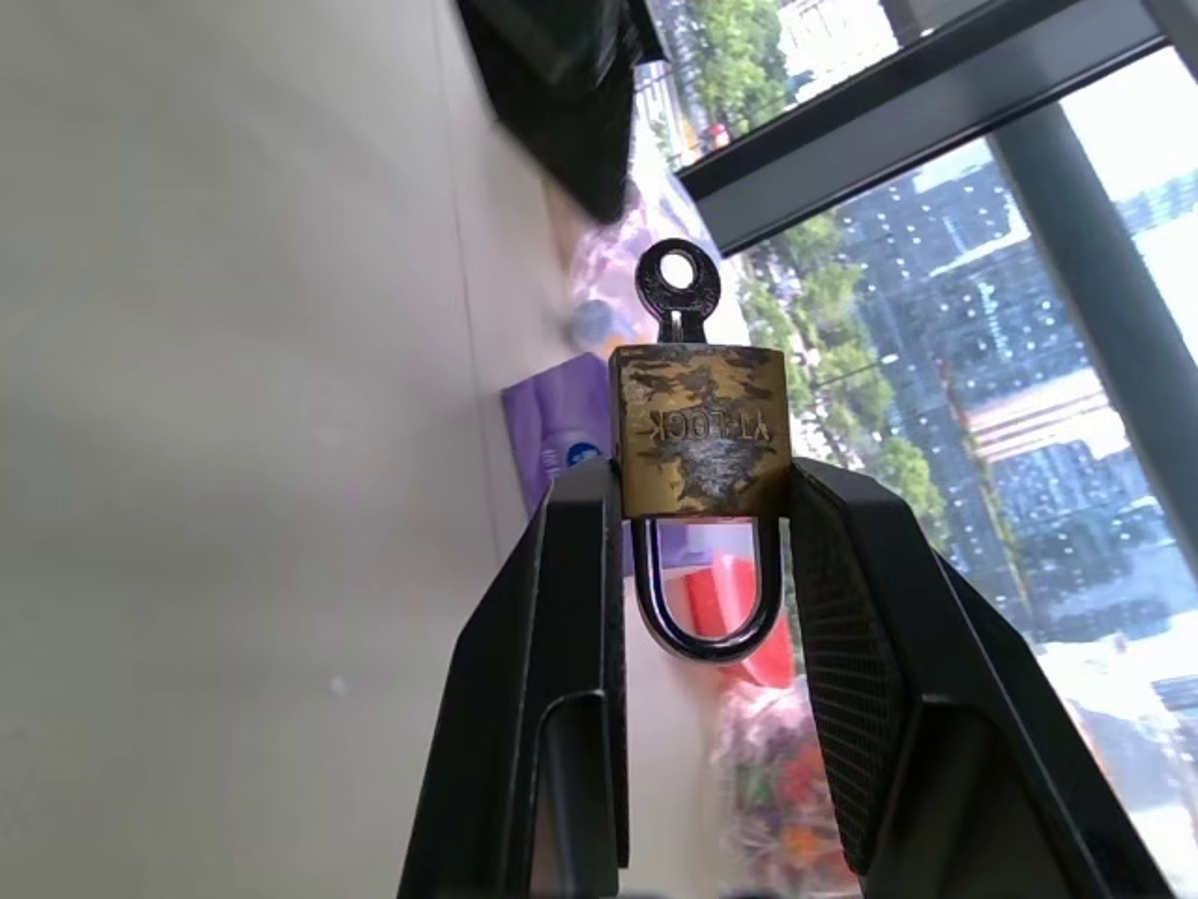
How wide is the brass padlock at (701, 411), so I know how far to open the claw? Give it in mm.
23 millimeters
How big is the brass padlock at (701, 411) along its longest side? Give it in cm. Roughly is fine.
7 centimeters
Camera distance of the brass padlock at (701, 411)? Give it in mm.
100 millimeters
